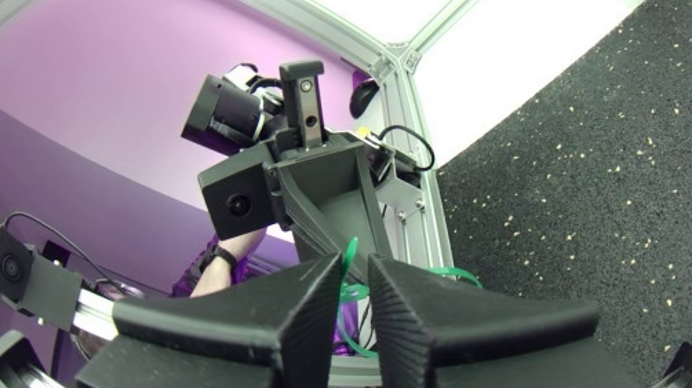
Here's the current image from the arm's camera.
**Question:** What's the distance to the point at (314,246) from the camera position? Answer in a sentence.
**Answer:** The estimated depth of the point at (314,246) from the camera is 6.3 inches.

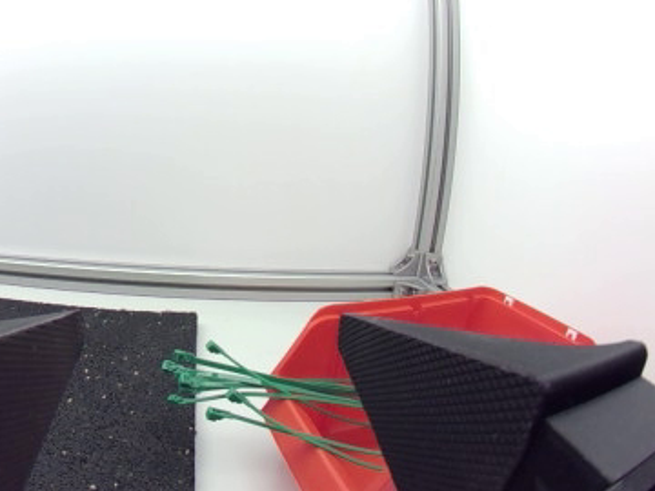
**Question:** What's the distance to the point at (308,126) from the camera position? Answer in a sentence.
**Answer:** The estimated depth of the point at (308,126) from the camera is 24.2 inches.

